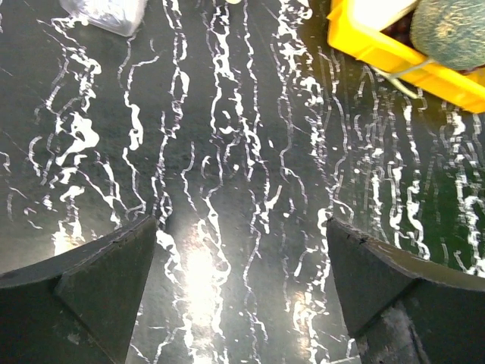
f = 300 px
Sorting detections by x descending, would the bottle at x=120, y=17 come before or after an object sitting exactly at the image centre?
after
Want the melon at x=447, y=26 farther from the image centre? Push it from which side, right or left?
left
